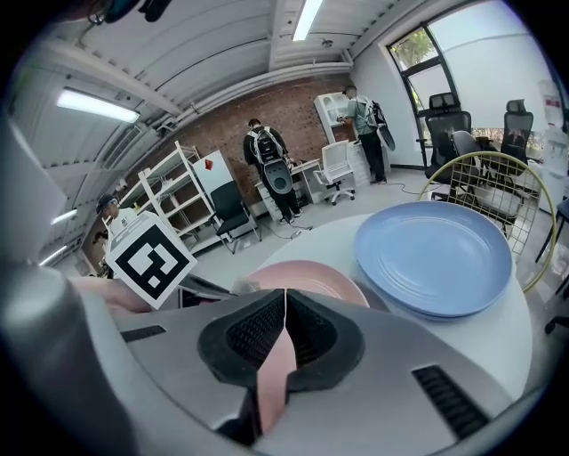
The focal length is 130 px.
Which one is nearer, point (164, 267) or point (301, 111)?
point (164, 267)

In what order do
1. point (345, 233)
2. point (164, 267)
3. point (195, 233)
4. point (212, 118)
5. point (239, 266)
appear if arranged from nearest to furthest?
1. point (164, 267)
2. point (345, 233)
3. point (239, 266)
4. point (212, 118)
5. point (195, 233)

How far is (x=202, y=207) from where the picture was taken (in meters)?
2.520

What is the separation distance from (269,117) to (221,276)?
112.58 inches

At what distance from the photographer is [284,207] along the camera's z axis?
2.053 m

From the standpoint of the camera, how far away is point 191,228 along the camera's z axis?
7.034 feet

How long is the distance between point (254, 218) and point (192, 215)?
4.688 feet

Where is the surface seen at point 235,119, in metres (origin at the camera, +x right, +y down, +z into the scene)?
(-0.991, -2.035, 2.112)

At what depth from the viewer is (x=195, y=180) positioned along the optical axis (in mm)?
1842

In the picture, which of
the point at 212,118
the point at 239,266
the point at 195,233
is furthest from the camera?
the point at 195,233

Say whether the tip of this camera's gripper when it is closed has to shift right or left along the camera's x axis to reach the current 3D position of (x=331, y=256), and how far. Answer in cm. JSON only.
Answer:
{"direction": "right", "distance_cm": 10.0}

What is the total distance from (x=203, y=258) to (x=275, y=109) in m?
3.137

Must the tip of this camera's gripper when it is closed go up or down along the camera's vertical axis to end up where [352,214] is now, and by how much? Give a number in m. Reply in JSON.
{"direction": "up", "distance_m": 0.192}

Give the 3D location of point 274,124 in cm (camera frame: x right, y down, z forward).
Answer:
(-23.9, -197.2, 226.0)

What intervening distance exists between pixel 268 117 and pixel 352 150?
170.7 cm

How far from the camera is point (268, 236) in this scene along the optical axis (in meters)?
1.976

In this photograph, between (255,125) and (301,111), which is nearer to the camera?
(255,125)

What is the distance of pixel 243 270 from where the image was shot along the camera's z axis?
1.476 meters

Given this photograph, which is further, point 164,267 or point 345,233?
point 345,233

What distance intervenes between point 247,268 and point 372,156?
2512mm

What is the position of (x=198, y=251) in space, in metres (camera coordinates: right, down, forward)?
(-1.910, 0.571, 2.596)

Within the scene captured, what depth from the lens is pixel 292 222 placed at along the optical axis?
2080 mm

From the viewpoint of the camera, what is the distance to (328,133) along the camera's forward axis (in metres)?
2.320

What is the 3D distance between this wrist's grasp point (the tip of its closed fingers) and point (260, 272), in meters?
0.173

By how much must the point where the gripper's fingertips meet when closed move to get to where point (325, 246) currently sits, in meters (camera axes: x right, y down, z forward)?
(0.098, -0.005, 0.196)

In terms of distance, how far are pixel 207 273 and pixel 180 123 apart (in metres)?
2.722

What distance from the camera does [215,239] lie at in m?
2.344
